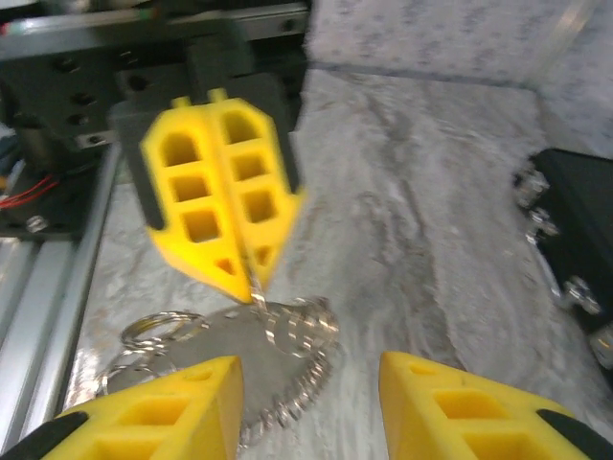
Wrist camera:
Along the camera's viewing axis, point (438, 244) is 40.4 centimeters out.
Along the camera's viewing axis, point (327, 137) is 50.1 centimeters out.
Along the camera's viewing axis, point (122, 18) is 11.5 centimeters out.
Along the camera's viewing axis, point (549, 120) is 65.5 centimeters out.
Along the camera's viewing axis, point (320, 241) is 37.9 centimeters out.
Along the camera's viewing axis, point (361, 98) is 58.9 centimeters out.
